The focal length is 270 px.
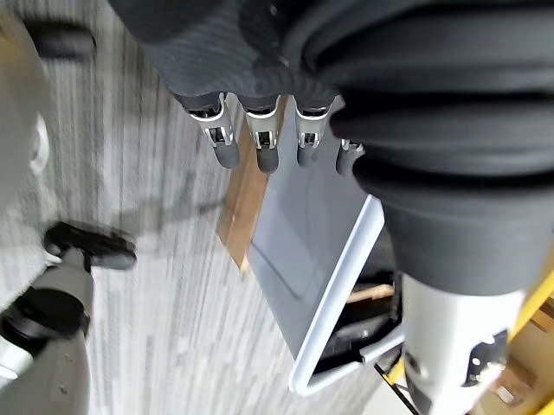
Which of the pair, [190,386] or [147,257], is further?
[190,386]

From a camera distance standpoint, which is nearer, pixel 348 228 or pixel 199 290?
pixel 348 228

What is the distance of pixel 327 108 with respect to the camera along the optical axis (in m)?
0.123

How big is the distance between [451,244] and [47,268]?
0.612 metres

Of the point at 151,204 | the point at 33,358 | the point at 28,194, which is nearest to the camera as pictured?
the point at 33,358

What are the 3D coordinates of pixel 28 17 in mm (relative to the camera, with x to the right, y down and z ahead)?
(-348, -280, 358)

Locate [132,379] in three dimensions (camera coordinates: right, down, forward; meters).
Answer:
(-0.455, 0.478, 0.819)

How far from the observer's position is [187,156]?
1.805ft

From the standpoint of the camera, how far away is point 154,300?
705 mm

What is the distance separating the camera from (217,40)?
0.215 feet

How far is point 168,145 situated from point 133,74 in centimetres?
12.5

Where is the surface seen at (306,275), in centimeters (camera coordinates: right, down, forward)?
(3.5, 7.8, 39.9)

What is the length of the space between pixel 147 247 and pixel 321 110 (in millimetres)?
604

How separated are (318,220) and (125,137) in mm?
380

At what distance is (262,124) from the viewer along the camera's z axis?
0.138 meters

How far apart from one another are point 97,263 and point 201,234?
219 millimetres

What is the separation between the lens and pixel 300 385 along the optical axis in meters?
0.397

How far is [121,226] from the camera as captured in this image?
566mm

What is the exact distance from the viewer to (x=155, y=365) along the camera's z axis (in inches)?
32.91

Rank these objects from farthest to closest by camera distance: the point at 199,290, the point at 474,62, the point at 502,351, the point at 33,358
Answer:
the point at 199,290 > the point at 33,358 > the point at 502,351 > the point at 474,62

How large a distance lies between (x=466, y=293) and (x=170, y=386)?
1.107 meters

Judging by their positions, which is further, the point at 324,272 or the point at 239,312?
the point at 239,312

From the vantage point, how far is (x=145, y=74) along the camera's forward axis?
0.453 metres
